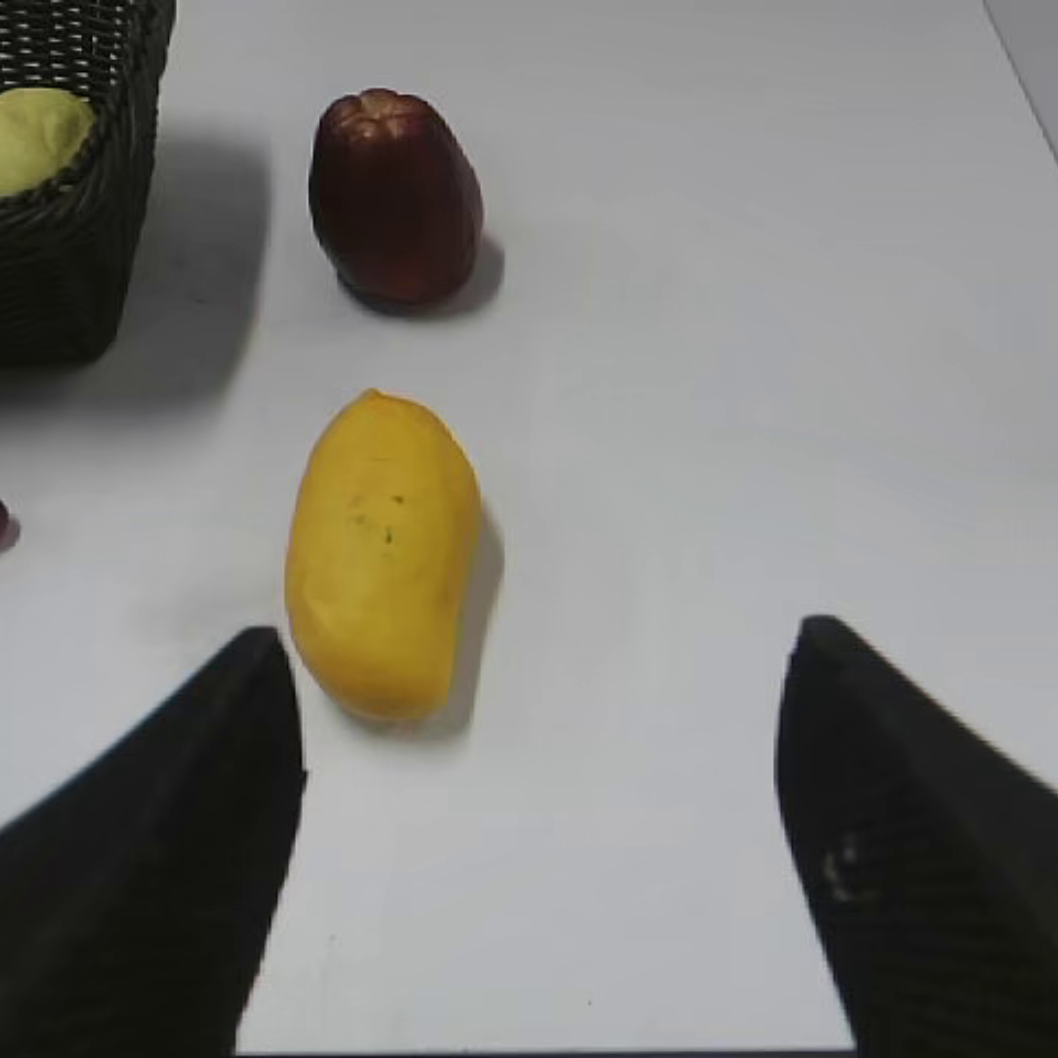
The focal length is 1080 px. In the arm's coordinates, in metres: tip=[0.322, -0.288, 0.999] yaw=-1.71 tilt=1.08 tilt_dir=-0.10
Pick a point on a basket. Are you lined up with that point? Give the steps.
Basket: at (3, 263)
Where the gripper would land if lowered vertically: (588, 1049)
Offset right in the picture ≈ -0.177 m
Offset up in the picture ≈ 0.218 m
Picture right, in the arm's axes = (cos(yaw), sin(yaw)) = (cos(-1.71), sin(-1.71)) = (-0.139, -0.990)
Picture up, in the arm's axes = (-sin(yaw), cos(yaw)) = (0.990, -0.139)
Move = offset right × picture right + offset up × picture up = -0.177 × (-0.139, -0.990) + 0.218 × (0.990, -0.139) = (0.240, 0.145) m
Goal = tip + move = (0.322, -0.288) + (0.240, 0.145) = (0.562, -0.143) m
Length of the move = √(0.240² + 0.145²) = 0.280 m
Lined up (within 0.02 m)? 0.280 ≥ 0.02, so no
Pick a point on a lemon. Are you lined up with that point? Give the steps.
Lemon: at (23, 137)
Where the gripper would land if lowered vertically: (588, 1049)
Offset right in the picture ≈ -0.199 m
Offset up in the picture ≈ 0.301 m
Picture right, in the arm's axes = (cos(yaw), sin(yaw)) = (cos(-1.71), sin(-1.71)) = (-0.139, -0.990)
Picture up, in the arm's axes = (-sin(yaw), cos(yaw)) = (0.990, -0.139)
Move = offset right × picture right + offset up × picture up = -0.199 × (-0.139, -0.990) + 0.301 × (0.990, -0.139) = (0.326, 0.155) m
Goal = tip + move = (0.322, -0.288) + (0.326, 0.155) = (0.648, -0.133) m
Length of the move = √(0.326² + 0.155²) = 0.361 m
Lined up (within 0.02 m)? 0.361 ≥ 0.02, so no
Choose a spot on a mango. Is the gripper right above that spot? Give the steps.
Mango: at (380, 552)
Where the gripper would land if lowered vertically: (588, 1049)
Offset right in the picture ≈ -0.053 m
Offset up in the picture ≈ 0.118 m
Picture right, in the arm's axes = (cos(yaw), sin(yaw)) = (cos(-1.71), sin(-1.71)) = (-0.139, -0.990)
Picture up, in the arm's axes = (-sin(yaw), cos(yaw)) = (0.990, -0.139)
Move = offset right × picture right + offset up × picture up = -0.053 × (-0.139, -0.990) + 0.118 × (0.990, -0.139) = (0.124, 0.036) m
Goal = tip + move = (0.322, -0.288) + (0.124, 0.036) = (0.446, -0.252) m
Length of the move = √(0.124² + 0.036²) = 0.129 m
Lined up (within 0.02 m)? 0.129 ≥ 0.02, so no
